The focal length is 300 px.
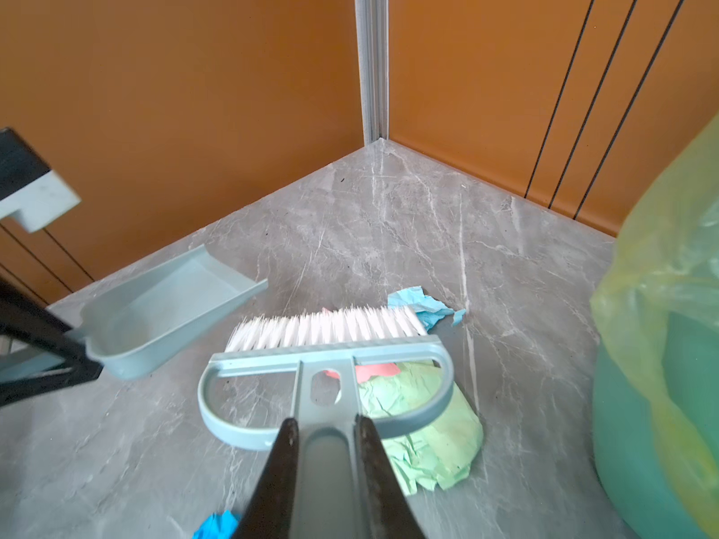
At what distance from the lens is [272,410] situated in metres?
0.30

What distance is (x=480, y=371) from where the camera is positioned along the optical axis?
31.3cm

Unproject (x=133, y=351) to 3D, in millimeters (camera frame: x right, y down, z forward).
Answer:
(-137, 47, 170)

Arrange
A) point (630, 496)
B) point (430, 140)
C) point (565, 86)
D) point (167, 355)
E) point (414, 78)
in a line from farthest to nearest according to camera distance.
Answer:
point (430, 140)
point (414, 78)
point (565, 86)
point (630, 496)
point (167, 355)

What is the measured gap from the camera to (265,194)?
60.2 centimetres

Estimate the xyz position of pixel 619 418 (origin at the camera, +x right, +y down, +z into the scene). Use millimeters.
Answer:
(171, 92, 225)

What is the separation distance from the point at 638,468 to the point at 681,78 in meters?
0.35

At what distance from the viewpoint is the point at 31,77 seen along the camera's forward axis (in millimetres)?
324

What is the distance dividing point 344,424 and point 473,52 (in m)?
0.54

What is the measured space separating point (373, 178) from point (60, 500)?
0.55m

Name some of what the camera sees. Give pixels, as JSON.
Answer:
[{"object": "pale green wad", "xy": [426, 434]}, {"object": "brush", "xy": [326, 345]}, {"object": "red scrap", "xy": [375, 371]}, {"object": "light blue wad", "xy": [419, 306]}]

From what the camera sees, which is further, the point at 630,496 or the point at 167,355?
the point at 630,496

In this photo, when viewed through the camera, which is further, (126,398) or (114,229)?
(114,229)

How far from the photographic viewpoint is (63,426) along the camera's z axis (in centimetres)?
29.5

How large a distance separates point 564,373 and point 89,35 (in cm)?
64.7

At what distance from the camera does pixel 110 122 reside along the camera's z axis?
39.4 cm

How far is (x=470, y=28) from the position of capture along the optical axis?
1.483ft

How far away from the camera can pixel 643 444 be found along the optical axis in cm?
19.5
